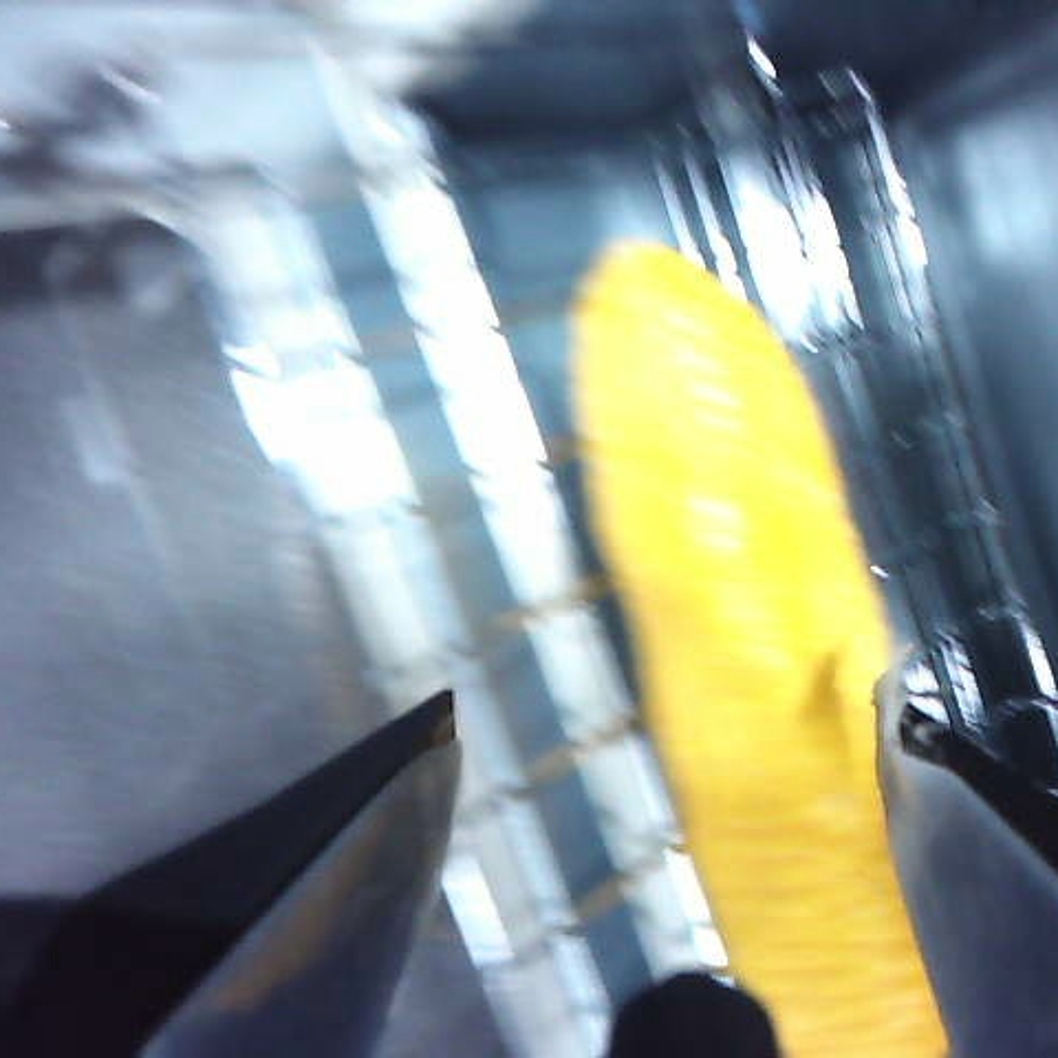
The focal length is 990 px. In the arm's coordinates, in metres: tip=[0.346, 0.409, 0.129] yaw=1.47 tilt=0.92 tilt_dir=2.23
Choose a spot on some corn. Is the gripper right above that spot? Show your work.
Corn: pixel (726, 664)
Going straight down, the gripper lands at: (306, 720)
Gap right in the image ≈ 0.030 m
Gap up in the image ≈ 0.010 m
Image right, in the arm's axes = (cos(yaw), sin(yaw)) = (cos(1.47), sin(1.47)) = (0.101, 0.995)
Image up, in the arm's axes = (-sin(yaw), cos(yaw)) = (-0.995, 0.101)
Move = gap right × image right + gap up × image up = 0.030 × (0.101, 0.995) + 0.010 × (-0.995, 0.101) = (-0.007, 0.031) m
Target = tip + move = (0.346, 0.409) + (-0.007, 0.031) = (0.339, 0.440) m
Distance to move = √((-0.007)² + 0.031²) = 0.032 m
Lined up (within 0.02 m)? 0.032 ≥ 0.02, so no
